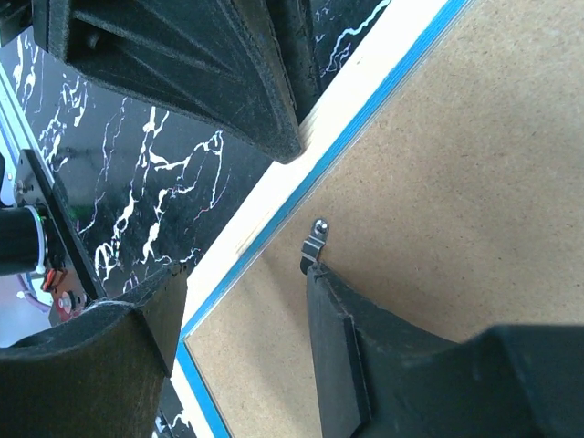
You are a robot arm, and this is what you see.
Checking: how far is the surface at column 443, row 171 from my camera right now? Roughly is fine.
0.12 m
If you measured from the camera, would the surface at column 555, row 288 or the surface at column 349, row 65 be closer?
the surface at column 555, row 288
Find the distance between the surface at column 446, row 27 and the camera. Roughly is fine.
0.12 m
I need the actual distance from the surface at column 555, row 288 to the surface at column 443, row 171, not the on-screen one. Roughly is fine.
0.04 m
